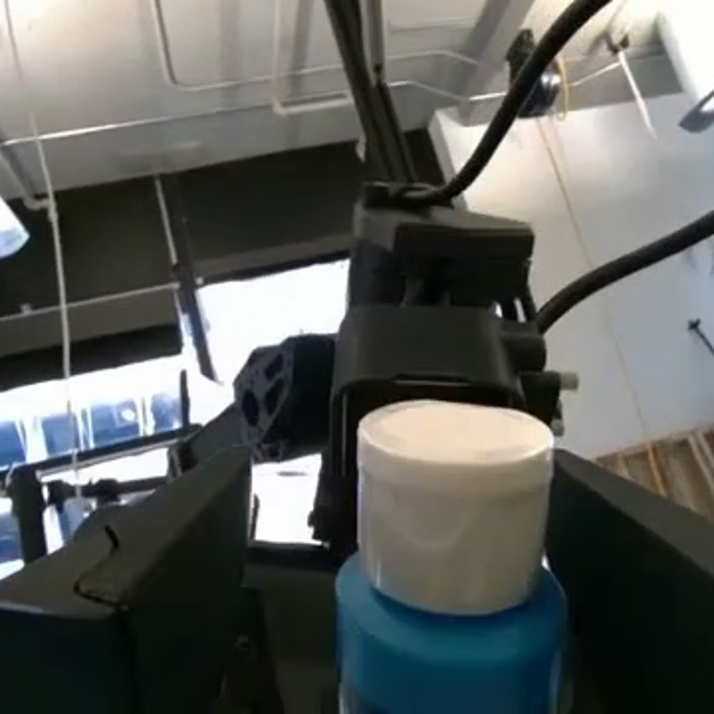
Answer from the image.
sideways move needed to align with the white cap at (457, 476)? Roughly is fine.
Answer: Right 4 millimeters
